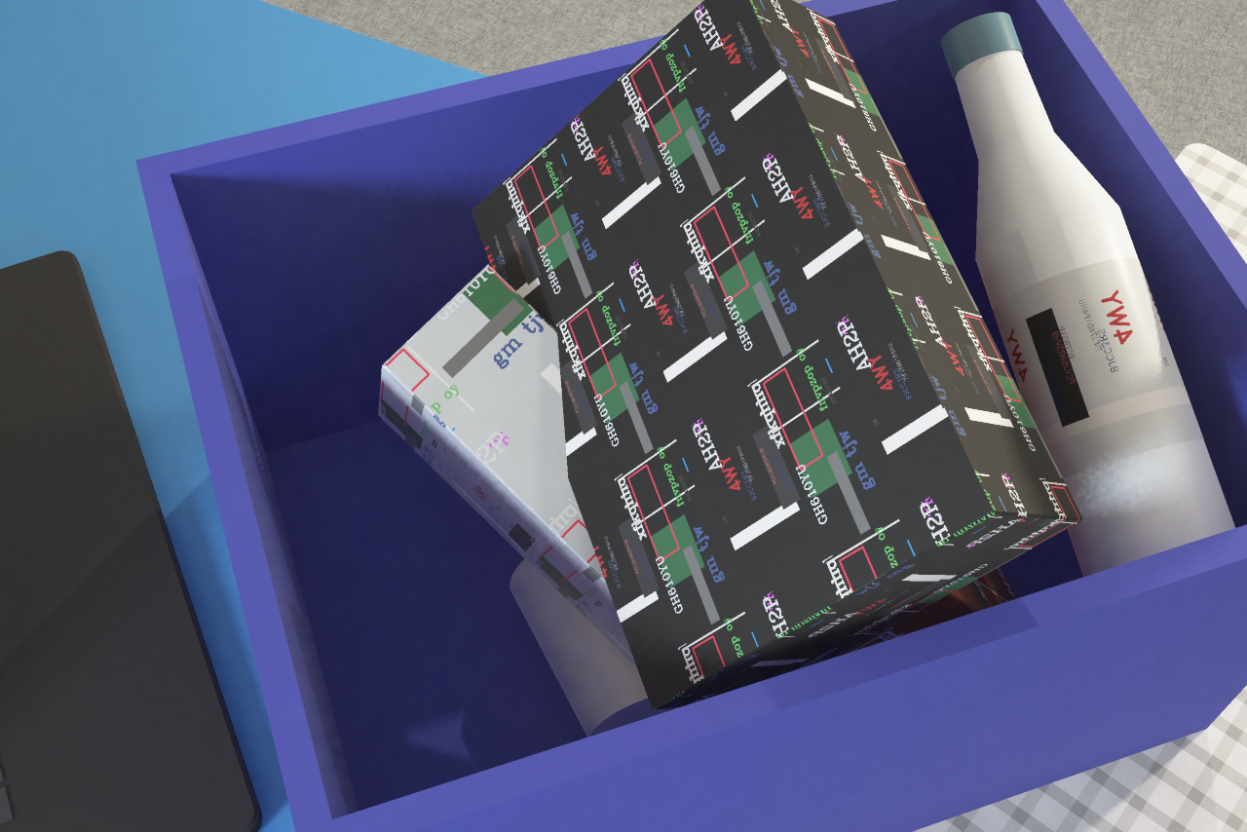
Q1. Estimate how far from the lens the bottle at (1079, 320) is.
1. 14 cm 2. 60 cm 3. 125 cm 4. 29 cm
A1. 2. 60 cm

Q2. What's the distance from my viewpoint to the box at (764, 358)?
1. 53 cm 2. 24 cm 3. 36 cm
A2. 1. 53 cm

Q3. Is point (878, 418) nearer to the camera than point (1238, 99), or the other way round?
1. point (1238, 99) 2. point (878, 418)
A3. 2. point (878, 418)

